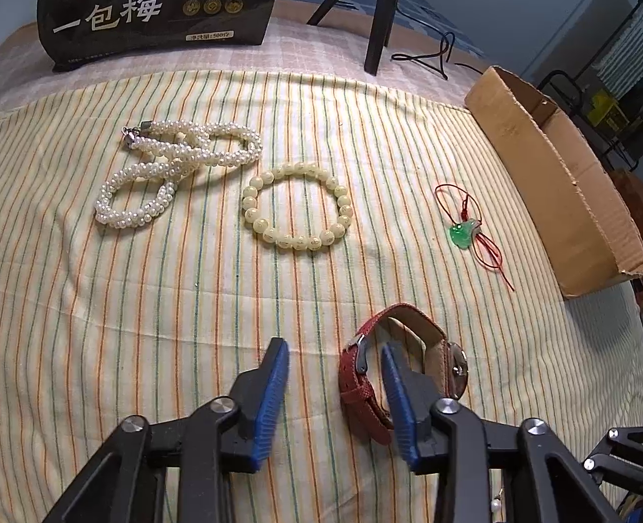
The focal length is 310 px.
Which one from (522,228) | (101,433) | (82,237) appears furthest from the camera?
(522,228)

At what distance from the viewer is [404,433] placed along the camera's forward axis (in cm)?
7.2

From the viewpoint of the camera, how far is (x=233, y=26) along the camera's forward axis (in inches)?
8.59

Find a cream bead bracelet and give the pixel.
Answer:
(298, 207)

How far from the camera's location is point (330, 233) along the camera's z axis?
0.16m

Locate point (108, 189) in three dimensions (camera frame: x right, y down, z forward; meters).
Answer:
(-0.116, -0.040, 0.133)

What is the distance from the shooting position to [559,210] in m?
0.20

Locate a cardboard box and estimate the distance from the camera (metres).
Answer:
(558, 175), 0.191 metres

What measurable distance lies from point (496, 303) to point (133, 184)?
0.23 m

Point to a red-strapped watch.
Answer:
[370,379]

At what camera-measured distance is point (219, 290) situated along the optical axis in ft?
0.44

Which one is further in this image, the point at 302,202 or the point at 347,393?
the point at 302,202

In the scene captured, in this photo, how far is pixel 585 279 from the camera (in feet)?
0.59

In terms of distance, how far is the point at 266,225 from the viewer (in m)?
0.15

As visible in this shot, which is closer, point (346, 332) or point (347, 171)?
point (346, 332)

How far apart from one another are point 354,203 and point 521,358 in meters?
0.15

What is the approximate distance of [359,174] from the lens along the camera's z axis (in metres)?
0.19

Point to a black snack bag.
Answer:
[157, 2]

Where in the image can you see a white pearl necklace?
(172, 170)

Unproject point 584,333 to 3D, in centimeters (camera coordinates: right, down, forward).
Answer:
(24.1, 6.5, 19.7)

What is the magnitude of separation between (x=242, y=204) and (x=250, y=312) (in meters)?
0.06

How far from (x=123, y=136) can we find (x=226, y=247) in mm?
109
